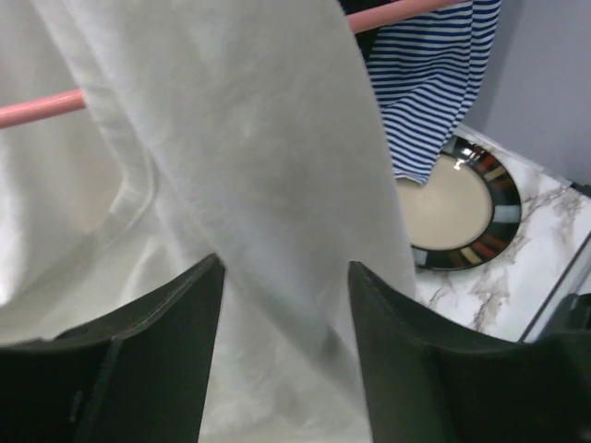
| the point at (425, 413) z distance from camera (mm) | 60 |
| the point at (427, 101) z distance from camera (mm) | 498 |
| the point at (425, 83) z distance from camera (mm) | 493 |
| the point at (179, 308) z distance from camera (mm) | 99 |
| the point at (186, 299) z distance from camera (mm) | 106 |
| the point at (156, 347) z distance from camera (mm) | 83 |
